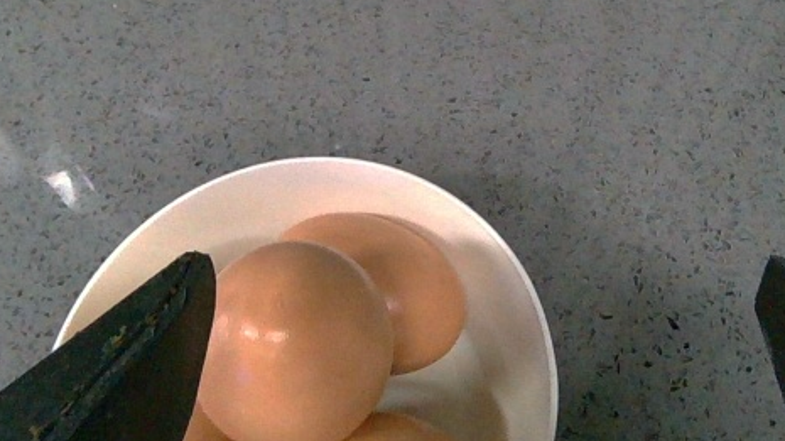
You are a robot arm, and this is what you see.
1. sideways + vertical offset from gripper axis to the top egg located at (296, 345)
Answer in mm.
Left 31 mm, down 29 mm.
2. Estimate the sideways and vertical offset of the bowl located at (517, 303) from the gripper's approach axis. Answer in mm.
Right 17 mm, down 52 mm.
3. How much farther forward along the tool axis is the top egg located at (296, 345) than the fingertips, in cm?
1.2 cm.
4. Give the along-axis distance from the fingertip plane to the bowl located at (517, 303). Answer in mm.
47 mm.
